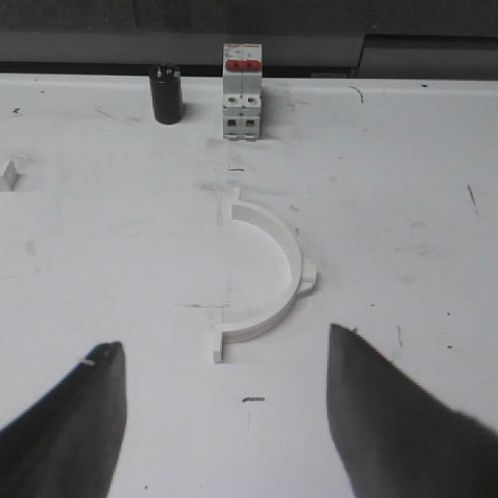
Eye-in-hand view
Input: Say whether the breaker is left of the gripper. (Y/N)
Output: N
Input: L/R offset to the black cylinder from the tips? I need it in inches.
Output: The left/right gap between the gripper fingers and the black cylinder measures 2.3 inches left.
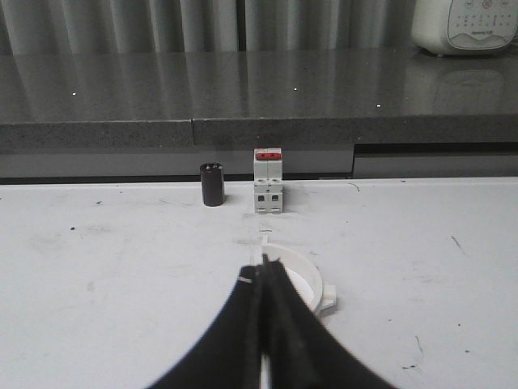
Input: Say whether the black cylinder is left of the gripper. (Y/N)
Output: Y
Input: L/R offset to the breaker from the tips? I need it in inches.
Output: The left/right gap between the gripper fingers and the breaker measures 0.3 inches right.
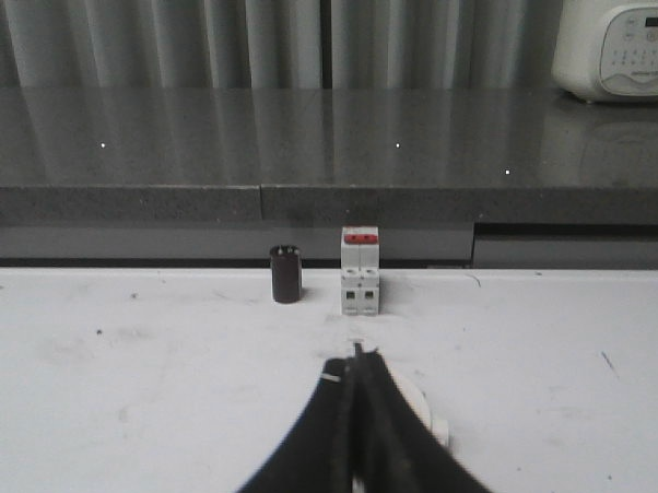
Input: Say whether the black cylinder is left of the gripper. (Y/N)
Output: Y
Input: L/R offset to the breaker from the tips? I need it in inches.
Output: The left/right gap between the gripper fingers and the breaker measures 0.3 inches right.
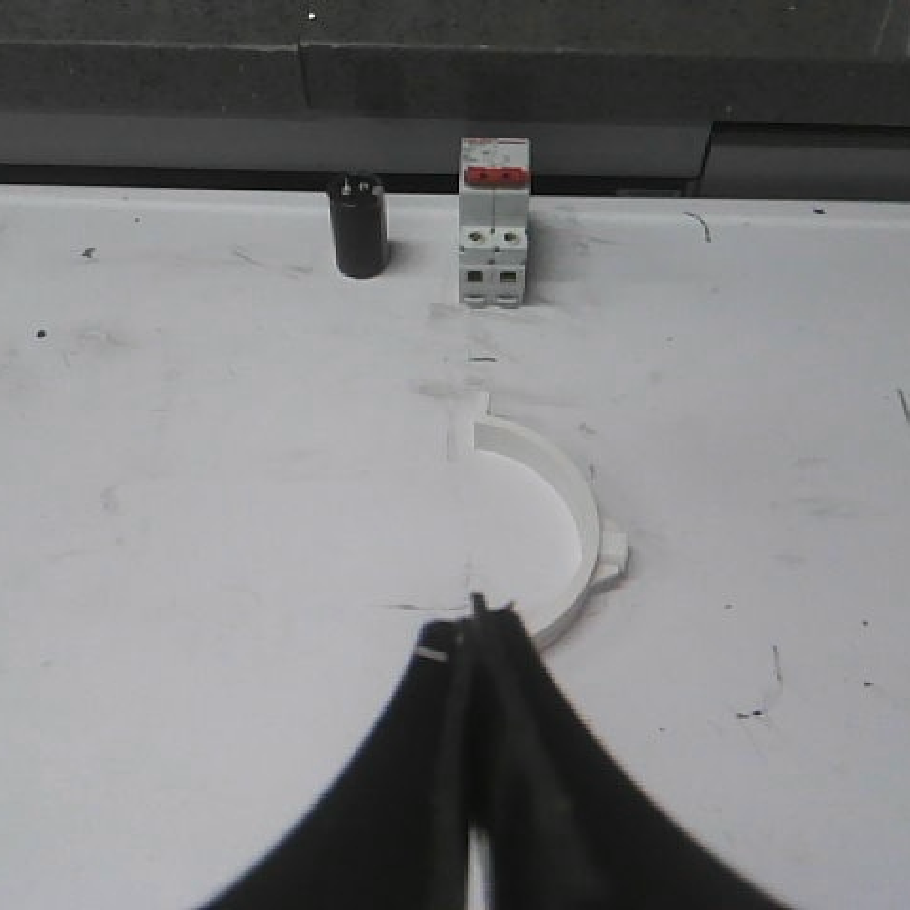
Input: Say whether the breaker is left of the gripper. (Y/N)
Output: N
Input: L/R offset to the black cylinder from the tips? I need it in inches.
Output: The left/right gap between the gripper fingers and the black cylinder measures 2.3 inches left.
